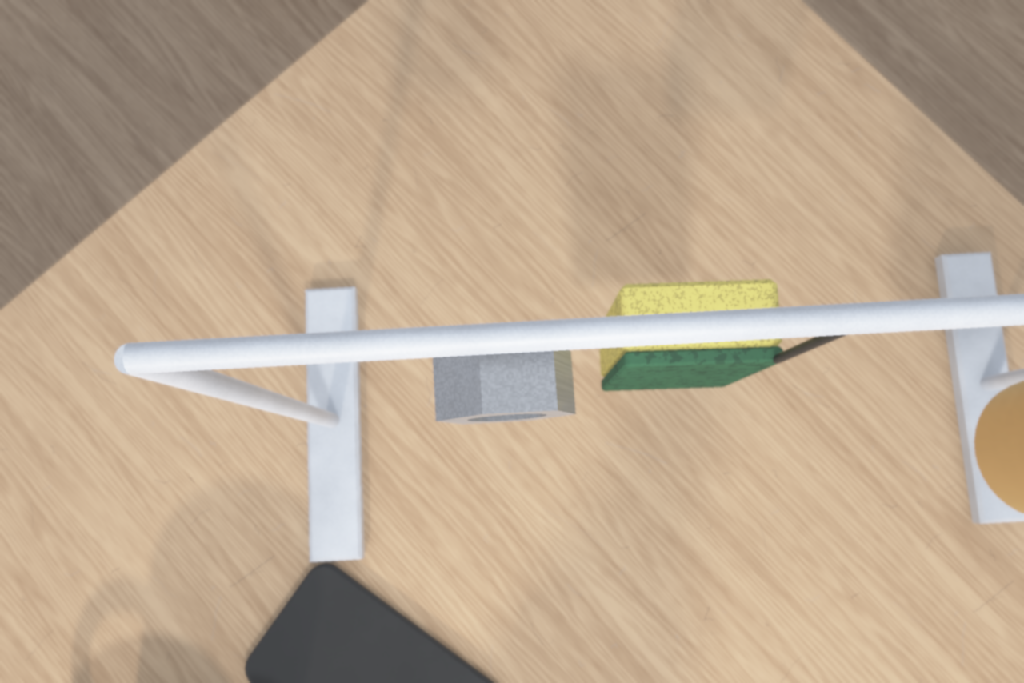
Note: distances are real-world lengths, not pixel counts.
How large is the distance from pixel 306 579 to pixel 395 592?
5.2cm

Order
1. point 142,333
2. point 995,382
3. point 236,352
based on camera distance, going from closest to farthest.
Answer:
1. point 236,352
2. point 995,382
3. point 142,333

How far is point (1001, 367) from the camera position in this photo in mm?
487

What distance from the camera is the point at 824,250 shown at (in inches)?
20.11

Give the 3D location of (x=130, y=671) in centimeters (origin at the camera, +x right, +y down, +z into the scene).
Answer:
(-21.8, 18.9, 47.1)

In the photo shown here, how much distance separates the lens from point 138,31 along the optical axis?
1.309 m

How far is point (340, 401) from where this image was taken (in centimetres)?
48.4

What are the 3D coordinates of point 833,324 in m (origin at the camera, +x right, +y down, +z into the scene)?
(0.088, -0.005, 0.225)

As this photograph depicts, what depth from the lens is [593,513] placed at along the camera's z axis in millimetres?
485

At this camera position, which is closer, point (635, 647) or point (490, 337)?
point (490, 337)

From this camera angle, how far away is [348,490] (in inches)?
18.73

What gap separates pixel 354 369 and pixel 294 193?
0.398 ft

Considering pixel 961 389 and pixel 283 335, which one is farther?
pixel 961 389

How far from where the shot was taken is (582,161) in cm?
52.0

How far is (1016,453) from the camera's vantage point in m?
0.315

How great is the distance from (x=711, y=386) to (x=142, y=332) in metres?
0.340

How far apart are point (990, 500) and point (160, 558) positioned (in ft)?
1.582

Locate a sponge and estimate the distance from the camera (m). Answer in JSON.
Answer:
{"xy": [689, 357], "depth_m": 0.311}
